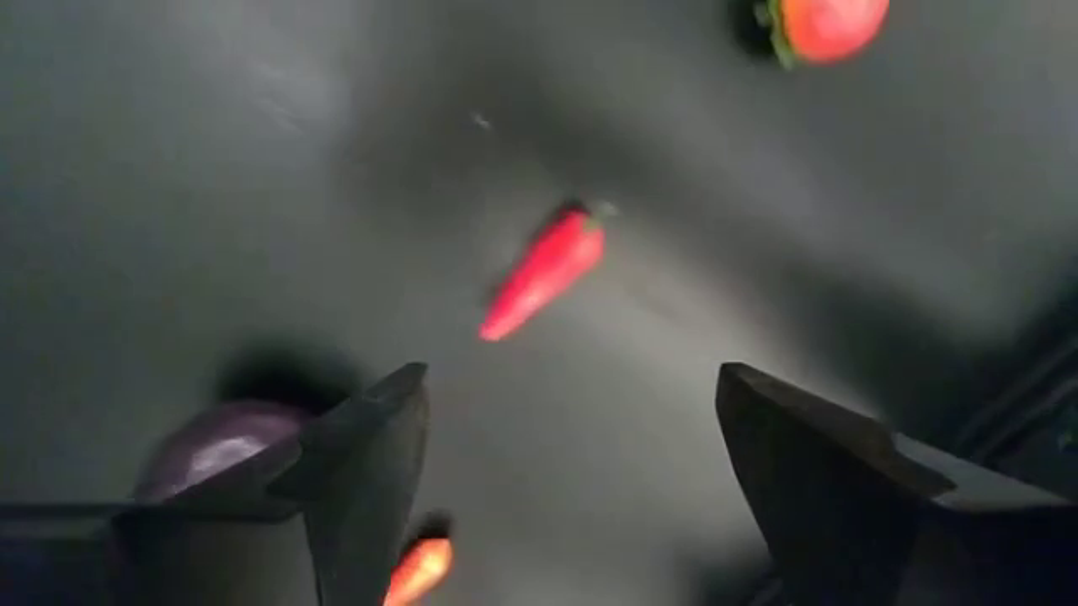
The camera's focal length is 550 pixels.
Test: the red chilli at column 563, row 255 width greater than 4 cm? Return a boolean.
False

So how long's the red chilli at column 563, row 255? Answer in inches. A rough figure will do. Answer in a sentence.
The estimated length of the red chilli at column 563, row 255 is 2 in.

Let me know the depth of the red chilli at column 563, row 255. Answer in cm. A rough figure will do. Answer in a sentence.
From the lens, the red chilli at column 563, row 255 is about 18 cm away.

